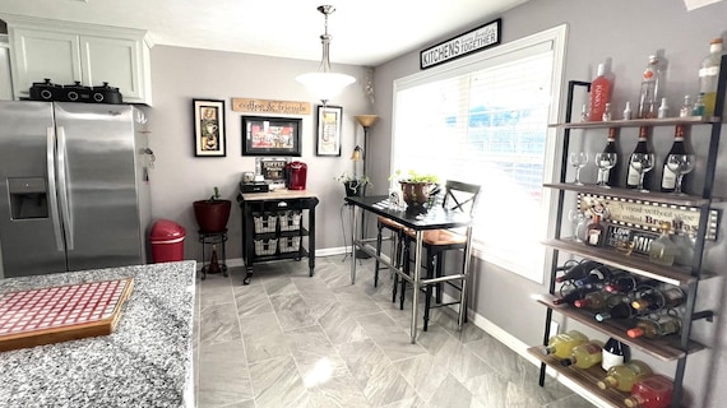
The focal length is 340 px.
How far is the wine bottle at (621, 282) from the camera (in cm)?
173.4
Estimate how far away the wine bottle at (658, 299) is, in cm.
158.4
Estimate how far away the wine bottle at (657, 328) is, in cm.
154.4
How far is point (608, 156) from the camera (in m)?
1.794
